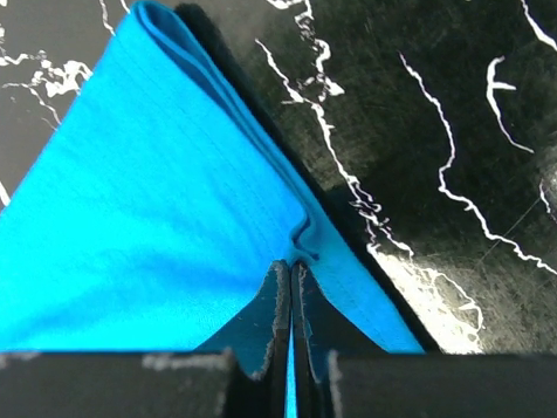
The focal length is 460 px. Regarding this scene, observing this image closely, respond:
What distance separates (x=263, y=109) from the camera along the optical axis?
161mm

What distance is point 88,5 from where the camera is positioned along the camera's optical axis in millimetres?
182

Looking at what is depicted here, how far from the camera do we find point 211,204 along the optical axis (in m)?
0.183

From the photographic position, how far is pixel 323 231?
6.43 inches

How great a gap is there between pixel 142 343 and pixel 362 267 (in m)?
0.130

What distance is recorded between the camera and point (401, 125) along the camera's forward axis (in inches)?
5.52

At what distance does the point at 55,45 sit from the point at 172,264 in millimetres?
105

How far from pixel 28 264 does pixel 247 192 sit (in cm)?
15.1

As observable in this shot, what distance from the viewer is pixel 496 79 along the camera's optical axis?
0.406 feet

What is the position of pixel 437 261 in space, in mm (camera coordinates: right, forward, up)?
(52, 149, -17)

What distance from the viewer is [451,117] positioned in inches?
5.22

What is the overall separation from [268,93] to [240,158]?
2.6cm

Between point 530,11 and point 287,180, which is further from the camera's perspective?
point 287,180

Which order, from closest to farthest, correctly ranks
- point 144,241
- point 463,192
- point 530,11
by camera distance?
point 530,11 < point 463,192 < point 144,241

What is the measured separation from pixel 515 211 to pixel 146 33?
0.136m

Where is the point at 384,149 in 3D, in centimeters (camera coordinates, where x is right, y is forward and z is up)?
(3.4, 14.5, 1.9)

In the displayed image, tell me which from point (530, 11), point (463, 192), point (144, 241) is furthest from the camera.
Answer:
point (144, 241)

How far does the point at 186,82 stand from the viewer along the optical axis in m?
0.167

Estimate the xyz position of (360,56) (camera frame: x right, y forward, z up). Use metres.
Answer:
(0.025, 0.139, 0.046)

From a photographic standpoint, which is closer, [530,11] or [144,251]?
[530,11]

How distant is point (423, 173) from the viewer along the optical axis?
0.142 m
